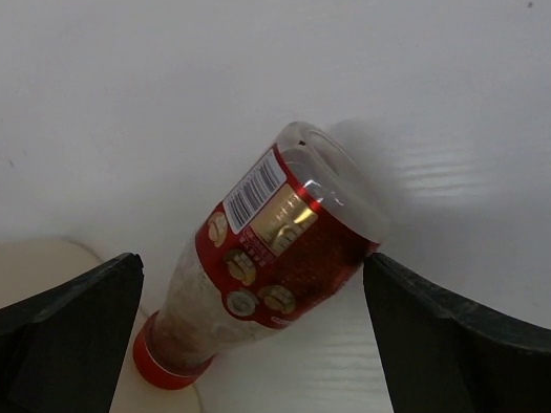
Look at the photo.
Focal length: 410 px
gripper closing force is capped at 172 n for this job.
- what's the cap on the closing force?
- 172 n
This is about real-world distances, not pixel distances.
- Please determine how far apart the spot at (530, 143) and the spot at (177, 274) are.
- 14.8 cm
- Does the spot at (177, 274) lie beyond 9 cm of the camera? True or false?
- true
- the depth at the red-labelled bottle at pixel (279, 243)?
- 14.2 cm
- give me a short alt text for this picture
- bottle lying between dark gripper fingers
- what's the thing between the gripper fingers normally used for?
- it's a bottle, normally used for holding and pouring something like a drink or seasoning.
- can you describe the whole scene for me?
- a clear bottle with a red label and a red cap lies on its side on a pale surface, between two dark gripper fingers. part of a cream-coloured object shows at the left edge. the lighting is fairly dim.
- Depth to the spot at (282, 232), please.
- 14.1 cm
